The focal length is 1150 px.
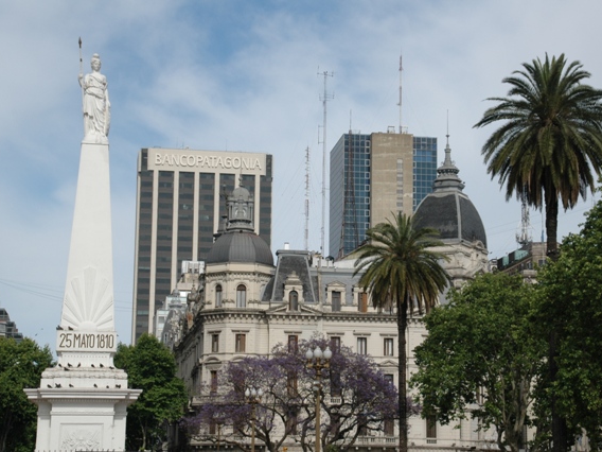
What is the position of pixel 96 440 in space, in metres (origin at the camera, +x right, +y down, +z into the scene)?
(-7.57, 7.96, 42.87)

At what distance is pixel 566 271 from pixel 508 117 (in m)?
7.84

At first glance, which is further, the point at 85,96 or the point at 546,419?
the point at 546,419

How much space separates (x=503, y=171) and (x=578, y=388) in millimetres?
10262

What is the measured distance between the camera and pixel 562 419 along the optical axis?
4953 centimetres

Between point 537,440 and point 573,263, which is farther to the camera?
point 537,440

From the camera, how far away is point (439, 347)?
72.8 m

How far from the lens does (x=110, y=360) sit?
45.2m

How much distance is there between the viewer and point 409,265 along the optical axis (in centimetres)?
6265

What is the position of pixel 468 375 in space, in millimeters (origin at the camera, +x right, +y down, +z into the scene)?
(10518, 9324, 72067)

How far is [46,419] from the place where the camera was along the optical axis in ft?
143

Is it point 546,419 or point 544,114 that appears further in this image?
point 546,419

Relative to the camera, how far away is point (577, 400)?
48.0 meters

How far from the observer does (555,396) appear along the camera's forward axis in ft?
164

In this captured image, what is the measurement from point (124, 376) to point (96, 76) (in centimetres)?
1261

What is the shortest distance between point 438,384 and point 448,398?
123cm

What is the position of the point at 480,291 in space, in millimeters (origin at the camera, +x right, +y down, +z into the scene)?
(11560, 4194, 74055)

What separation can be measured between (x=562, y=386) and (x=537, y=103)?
39.7 ft

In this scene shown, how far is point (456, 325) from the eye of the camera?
7201 centimetres

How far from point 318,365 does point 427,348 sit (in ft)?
98.7

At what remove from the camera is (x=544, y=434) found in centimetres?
6908
